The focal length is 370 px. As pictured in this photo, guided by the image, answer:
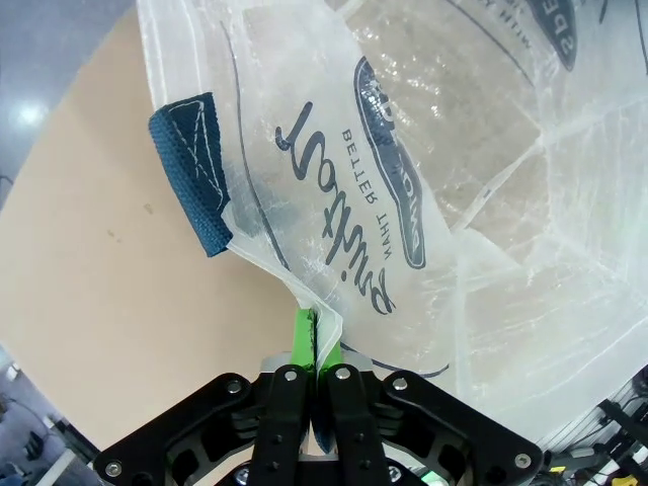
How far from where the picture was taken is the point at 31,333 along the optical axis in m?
0.396

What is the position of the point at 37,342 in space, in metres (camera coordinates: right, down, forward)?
(-0.408, 0.135, 0.399)

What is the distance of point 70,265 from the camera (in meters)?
0.372

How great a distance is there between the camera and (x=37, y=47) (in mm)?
1124

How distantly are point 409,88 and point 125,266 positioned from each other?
34.7cm

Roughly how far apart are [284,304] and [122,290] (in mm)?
190

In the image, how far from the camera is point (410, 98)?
305 mm

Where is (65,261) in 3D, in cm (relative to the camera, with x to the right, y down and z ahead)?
(-31.6, 1.7, 37.2)

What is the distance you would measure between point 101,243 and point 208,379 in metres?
0.199

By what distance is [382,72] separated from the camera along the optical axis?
0.298 metres

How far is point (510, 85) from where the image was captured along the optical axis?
0.295 m

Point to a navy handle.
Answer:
(192, 172)

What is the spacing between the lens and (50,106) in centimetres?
118.8

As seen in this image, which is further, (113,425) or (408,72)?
(113,425)

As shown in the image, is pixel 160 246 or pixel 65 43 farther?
pixel 65 43

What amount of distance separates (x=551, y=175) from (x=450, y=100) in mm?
131

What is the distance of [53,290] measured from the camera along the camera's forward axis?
38.0 centimetres

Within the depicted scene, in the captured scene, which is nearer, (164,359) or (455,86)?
(455,86)
